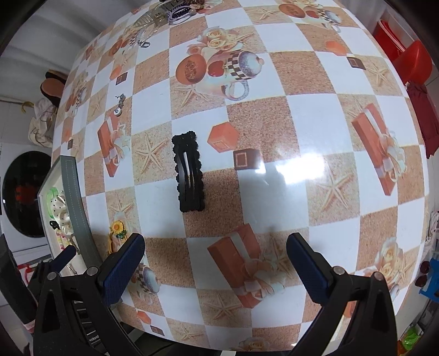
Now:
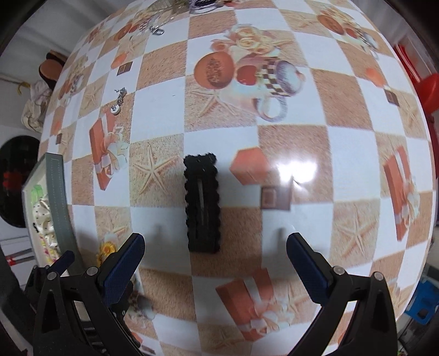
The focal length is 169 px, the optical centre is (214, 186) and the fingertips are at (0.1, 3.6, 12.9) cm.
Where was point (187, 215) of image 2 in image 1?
[177, 182]
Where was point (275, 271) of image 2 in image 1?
[257, 226]
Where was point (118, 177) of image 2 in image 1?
[124, 164]
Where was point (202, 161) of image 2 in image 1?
[185, 138]
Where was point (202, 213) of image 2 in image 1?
[188, 178]
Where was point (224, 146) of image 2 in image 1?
[202, 125]
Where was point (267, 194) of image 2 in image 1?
[239, 157]
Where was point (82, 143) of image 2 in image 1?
[91, 143]
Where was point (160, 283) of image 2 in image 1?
[161, 250]
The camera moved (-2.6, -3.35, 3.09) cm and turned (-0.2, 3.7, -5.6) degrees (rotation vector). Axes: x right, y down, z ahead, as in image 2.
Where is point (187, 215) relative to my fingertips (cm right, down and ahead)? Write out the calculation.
In image 1: (177, 182)
Lens distortion: small
Without the rotation = (177, 182) rotated by (0.2, -3.7, 5.6) degrees = (166, 177)
Parallax in y = 177 - 215 = -38 px
Pixels from centre = 177 - 186 = -9 px
Depth = (focal length × move down - pixels from centre × move ahead) / parallax = (169 × (-3.35) - (-9) × 3.09) / (-38) = (-566.15 - (-27.81)) / (-38) = -538.34 / (-38) = 14.2 cm
Right of the camera = (x - centre x) × depth / focal length = (187 - 214) × 14.2 / 169 = -2.3 cm
Down from the camera = (y - centre y) × depth / focal length = (215 - 186) × 14.2 / 169 = 2.4 cm
From the fingertips = (right, down, depth) - fingertips = (-2.3, 2.4, 14.2) - (0.1, 3.6, 12.9) = (-2.4, -1.2, 1.3) cm
Between the fingers? no
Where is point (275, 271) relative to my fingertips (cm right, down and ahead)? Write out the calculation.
In image 1: (257, 226)
Lens distortion: too large to triangulate
Depth ≈ 12.8 cm
Right of the camera ≈ 5.3 cm
Down from the camera ≈ 7.4 cm
From the fingertips = (right, down, depth) - fingertips = (5.3, 7.4, 12.8) - (0.1, 3.6, 12.9) = (5.2, 3.8, -0.1) cm
Between the fingers? no
